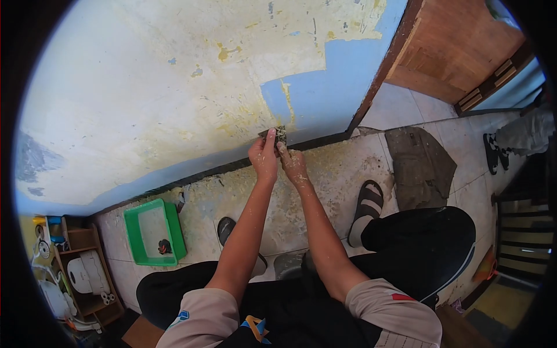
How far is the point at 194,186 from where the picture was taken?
74.5 centimetres

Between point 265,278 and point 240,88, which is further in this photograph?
point 265,278

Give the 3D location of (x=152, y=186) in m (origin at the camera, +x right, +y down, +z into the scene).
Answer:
(-0.600, 0.047, 0.615)

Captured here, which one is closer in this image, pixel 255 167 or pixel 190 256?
pixel 255 167

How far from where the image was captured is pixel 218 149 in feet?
1.575

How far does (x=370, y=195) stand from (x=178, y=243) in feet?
2.699

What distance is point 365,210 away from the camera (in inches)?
24.08

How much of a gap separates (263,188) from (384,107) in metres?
0.691

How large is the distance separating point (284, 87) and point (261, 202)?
262 millimetres

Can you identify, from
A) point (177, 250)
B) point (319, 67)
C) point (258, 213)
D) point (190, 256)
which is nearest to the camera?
point (319, 67)

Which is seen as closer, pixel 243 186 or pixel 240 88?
pixel 240 88

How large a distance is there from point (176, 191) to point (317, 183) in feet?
2.231

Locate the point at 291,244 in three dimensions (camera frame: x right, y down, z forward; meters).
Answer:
(0.011, 0.280, 0.680)

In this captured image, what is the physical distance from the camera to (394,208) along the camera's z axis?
0.658m

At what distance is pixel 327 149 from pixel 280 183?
0.236 metres

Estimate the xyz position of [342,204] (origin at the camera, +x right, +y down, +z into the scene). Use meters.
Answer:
(0.215, 0.118, 0.685)

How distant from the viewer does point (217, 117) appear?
0.323m

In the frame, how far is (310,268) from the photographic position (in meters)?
0.463

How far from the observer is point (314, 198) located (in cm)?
47.7

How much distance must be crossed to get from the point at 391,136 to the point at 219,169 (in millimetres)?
762

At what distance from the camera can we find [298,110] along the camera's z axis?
0.389 meters

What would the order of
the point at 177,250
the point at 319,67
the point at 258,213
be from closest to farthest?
the point at 319,67
the point at 258,213
the point at 177,250

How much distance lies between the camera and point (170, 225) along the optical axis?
621 millimetres
